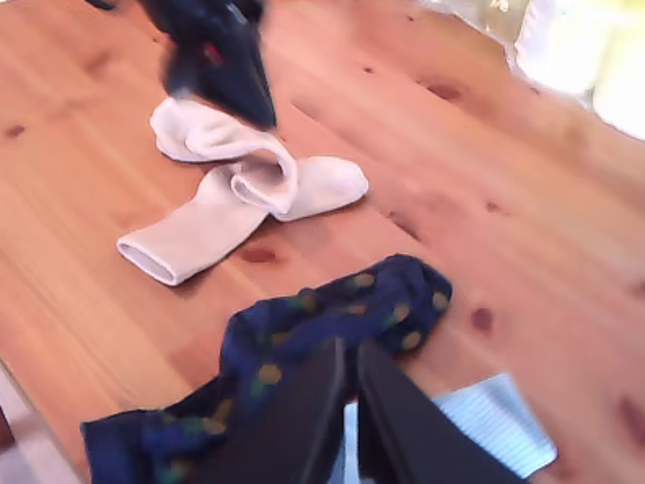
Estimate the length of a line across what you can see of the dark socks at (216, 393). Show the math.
True size ≈ 28.3 cm
Opposite edges: (90, 466), (435, 269)
Size in pixels = √((435 - 90)² + (466 - 269)²) = 397 px
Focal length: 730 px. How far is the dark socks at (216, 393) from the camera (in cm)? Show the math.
Distance = focal length × true size / size in pixels = 730 × 28.3 / 397 = 52.0 cm
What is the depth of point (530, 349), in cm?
55.6
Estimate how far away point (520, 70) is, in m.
0.852
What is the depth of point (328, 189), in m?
0.650
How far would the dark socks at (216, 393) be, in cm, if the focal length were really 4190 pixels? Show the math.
Distance = focal length × true size / size in pixels = 4190 × 28.3 / 397 = 298.7 cm
